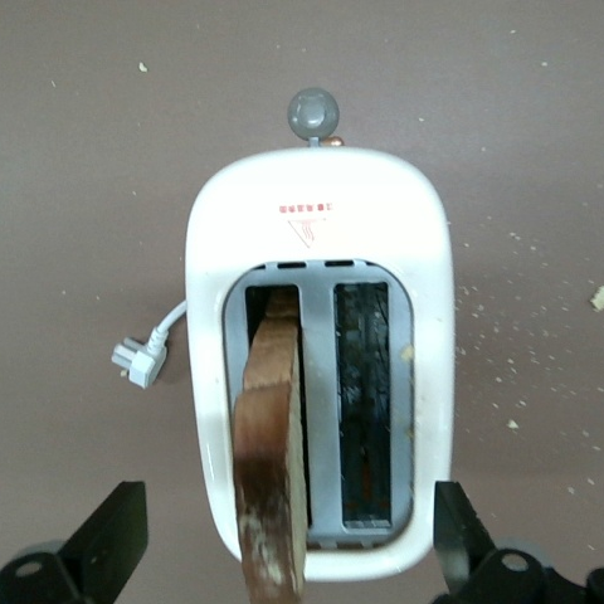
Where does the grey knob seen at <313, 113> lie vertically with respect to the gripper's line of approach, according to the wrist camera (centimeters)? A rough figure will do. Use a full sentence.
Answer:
The gripper's vertical error to the grey knob seen at <313, 113>, expressed in its own frame, is 15 cm up.
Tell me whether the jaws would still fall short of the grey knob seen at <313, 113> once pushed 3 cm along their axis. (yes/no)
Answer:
Yes
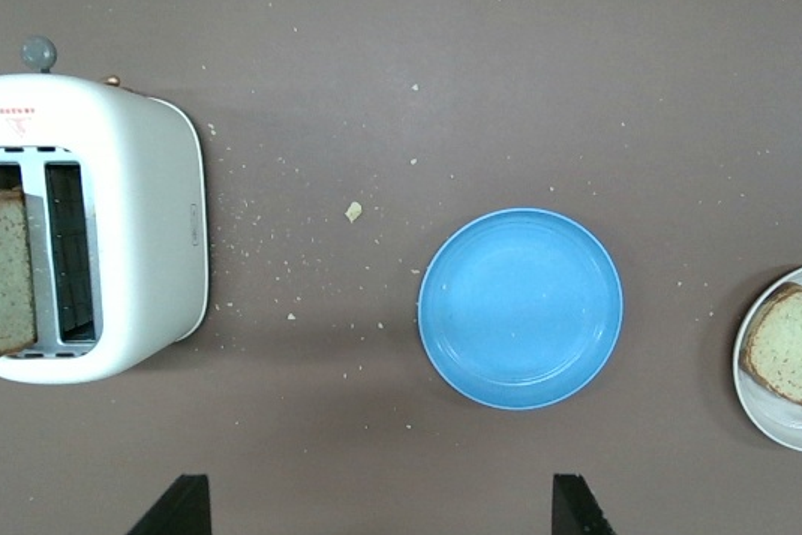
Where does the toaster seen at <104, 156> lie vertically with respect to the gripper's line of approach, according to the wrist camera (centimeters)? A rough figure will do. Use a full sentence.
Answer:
The gripper's vertical error to the toaster seen at <104, 156>, expressed in its own frame, is 12 cm up.
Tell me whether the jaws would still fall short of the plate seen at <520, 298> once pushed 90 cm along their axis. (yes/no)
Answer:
No
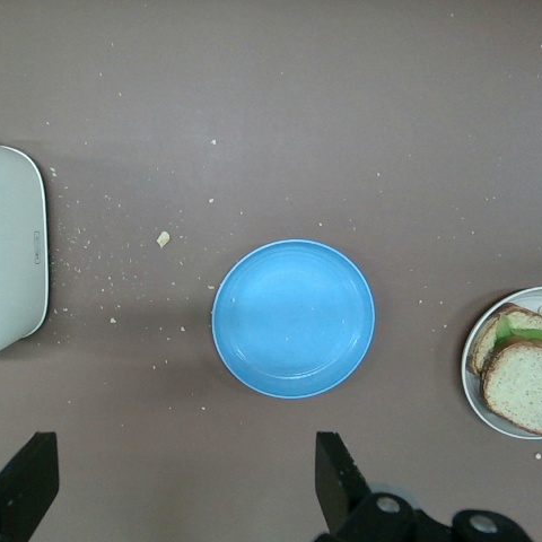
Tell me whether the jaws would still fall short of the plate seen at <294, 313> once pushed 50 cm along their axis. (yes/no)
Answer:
No
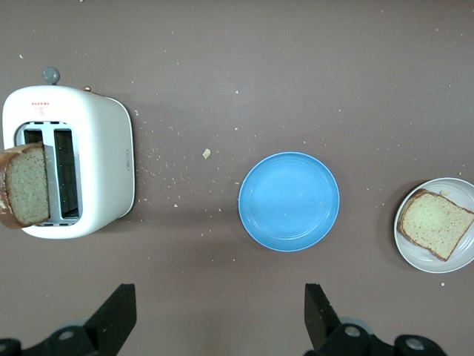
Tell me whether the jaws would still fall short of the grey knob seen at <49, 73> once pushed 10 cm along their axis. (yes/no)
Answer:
Yes
